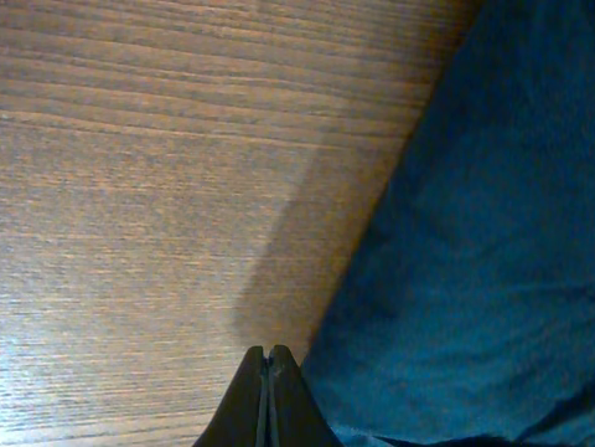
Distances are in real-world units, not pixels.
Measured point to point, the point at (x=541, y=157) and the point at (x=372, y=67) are 9.1 cm apart.
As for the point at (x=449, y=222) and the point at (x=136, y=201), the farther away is the point at (x=449, y=222).
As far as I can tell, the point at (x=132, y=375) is 19.0 cm from the camera.
